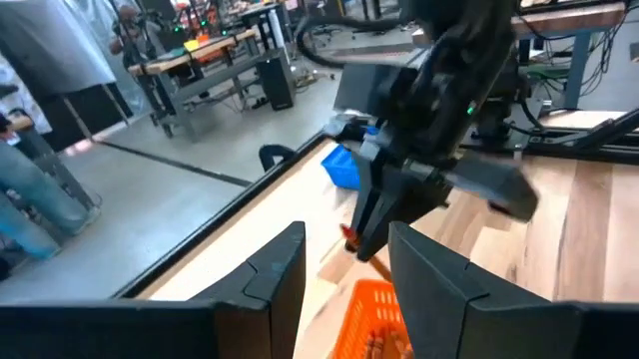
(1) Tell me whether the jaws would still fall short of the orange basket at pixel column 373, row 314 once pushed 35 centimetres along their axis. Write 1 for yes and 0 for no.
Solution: 0
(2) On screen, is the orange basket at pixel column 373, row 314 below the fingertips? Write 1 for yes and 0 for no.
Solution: 1.
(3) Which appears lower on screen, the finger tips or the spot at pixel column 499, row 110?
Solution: In the image, the finger tips appear lower than the spot at pixel column 499, row 110.
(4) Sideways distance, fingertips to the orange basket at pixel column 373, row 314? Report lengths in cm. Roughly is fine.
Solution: About 5 centimetres right, I think.
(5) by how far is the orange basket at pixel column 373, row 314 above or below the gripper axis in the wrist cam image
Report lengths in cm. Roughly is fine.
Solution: It's 20 centimetres down.
